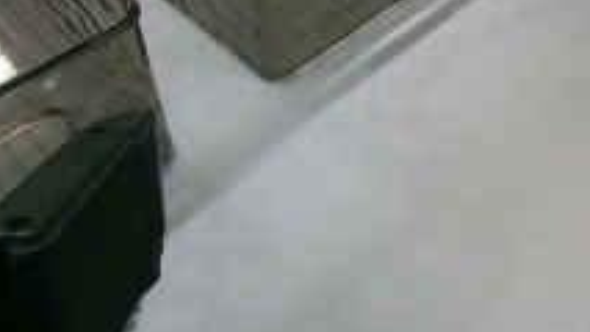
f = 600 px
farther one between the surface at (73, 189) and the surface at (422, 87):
the surface at (422, 87)
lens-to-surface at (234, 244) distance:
22.4 cm
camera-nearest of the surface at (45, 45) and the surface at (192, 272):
the surface at (192, 272)
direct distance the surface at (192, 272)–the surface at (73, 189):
14.9 cm
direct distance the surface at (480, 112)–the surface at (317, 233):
9.1 cm
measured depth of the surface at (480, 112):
25.4 cm
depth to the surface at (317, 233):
22.5 cm
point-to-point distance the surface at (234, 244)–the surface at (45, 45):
14.1 cm
